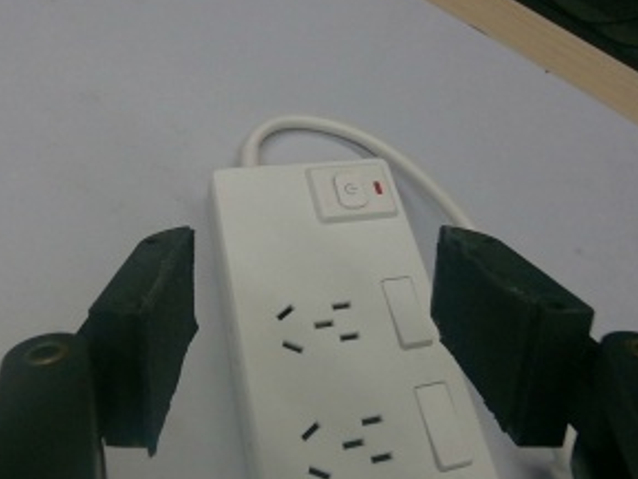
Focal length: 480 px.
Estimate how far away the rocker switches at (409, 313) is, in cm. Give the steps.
True size ≈ 2.7 cm
Edge pixels: (398, 280), (420, 345)
Apparent size = √((420 − 398)² + (345 − 280)²) = 69 px
Depth = focal length × true size ÷ apparent size = 480 × 2.7 ÷ 69 = 18.8 cm
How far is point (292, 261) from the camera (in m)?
0.197
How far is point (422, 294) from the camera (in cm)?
19.9
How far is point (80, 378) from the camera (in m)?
0.063
